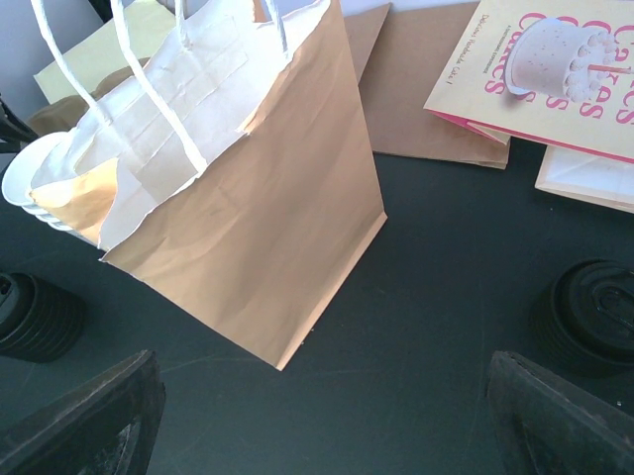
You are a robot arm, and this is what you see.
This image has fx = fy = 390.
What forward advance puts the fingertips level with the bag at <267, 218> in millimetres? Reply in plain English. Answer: 169 millimetres from the fingertips.
